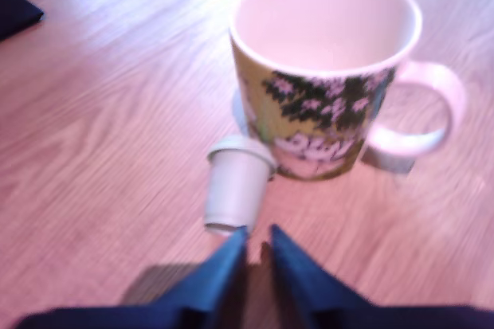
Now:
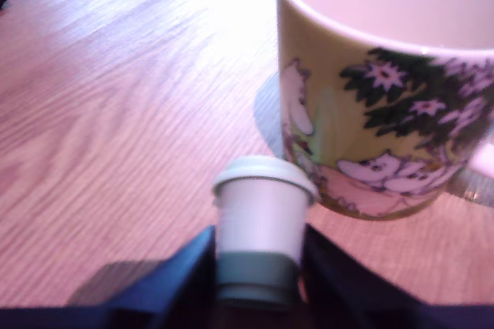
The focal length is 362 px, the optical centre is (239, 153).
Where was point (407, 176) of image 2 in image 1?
[316, 148]
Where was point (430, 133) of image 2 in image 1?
[318, 119]
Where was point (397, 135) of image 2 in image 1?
[300, 121]
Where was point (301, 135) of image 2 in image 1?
[252, 121]
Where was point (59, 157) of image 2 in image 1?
[89, 137]
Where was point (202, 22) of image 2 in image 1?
[198, 32]
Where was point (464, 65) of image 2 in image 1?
[322, 80]
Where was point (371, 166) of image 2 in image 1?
[292, 141]
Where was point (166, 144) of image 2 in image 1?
[166, 128]
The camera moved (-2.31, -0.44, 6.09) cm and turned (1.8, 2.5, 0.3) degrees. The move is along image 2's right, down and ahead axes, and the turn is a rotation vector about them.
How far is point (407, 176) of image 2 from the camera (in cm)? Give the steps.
Match in image 1: (316, 148)
Lens distortion: small
Without the rotation = (316, 148) rotated by (-1.8, -2.5, -0.3) degrees = (300, 159)
Shift in x = 300 - 407 = -107 px
Pixels from centre = 300 - 239 = 61 px
Depth = (focal length · move right - pixels from centre · move ahead) / shift = (362 · (-2.31) - 61 · 6.09) / (-107) = (-836.22 - 371.49) / (-107) = -1207.71 / (-107) = 11.3 cm
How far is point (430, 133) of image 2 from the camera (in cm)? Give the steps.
Match in image 1: (318, 119)
Lens distortion: small
Without the rotation = (318, 119) rotated by (-1.8, -2.5, -0.3) degrees = (301, 130)
Shift in x = 301 - 430 = -129 px
Pixels from centre = 301 - 239 = 62 px
Depth = (focal length · move right - pixels from centre · move ahead) / shift = (362 · (-2.31) - 62 · 6.09) / (-129) = (-836.22 - 377.58) / (-129) = -1213.8 / (-129) = 9.4 cm
